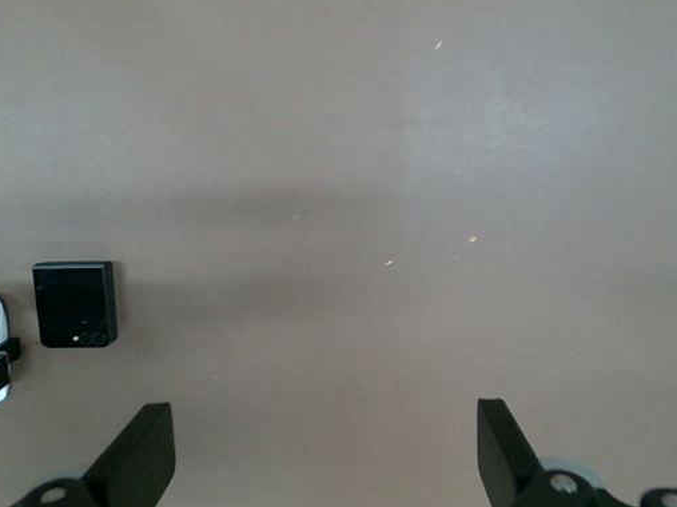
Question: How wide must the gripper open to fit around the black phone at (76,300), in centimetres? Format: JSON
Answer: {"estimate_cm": 7.5}

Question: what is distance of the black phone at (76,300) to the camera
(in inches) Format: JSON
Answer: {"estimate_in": 19.4}

